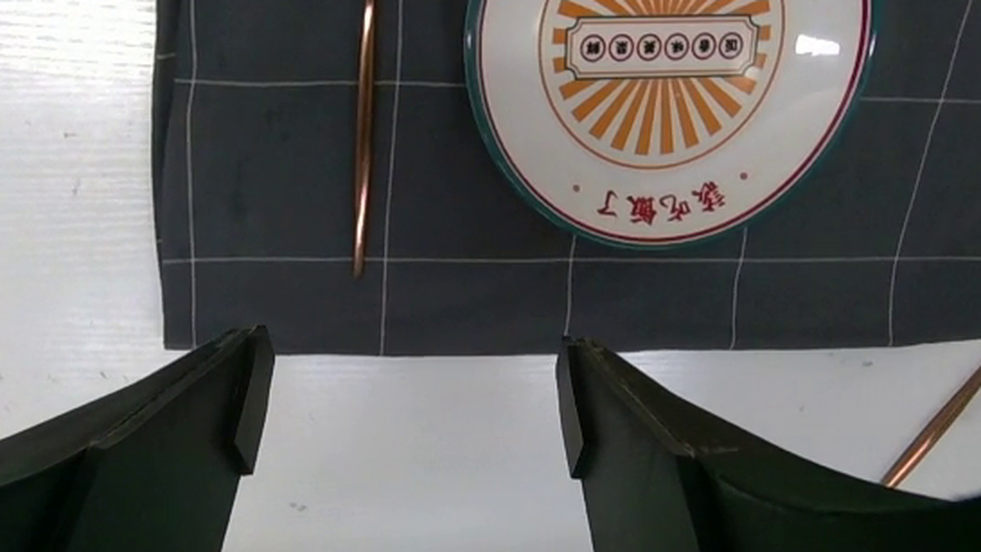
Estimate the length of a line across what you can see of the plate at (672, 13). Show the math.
True span: about 19.8 cm
Opposite edges: (468, 39), (874, 39)
Span in the image = 874 - 468 = 406 px
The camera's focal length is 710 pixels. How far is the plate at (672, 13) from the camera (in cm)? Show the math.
Distance = focal length * true span / span in the image = 710 * 19.8 / 406 = 34.6 cm
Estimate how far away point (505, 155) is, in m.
0.337
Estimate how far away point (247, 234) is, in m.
0.349
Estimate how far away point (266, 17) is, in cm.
31.4
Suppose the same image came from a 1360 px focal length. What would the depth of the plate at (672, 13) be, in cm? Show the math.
Distance = focal length * true span / span in the image = 1360 * 19.8 / 406 = 66.3 cm
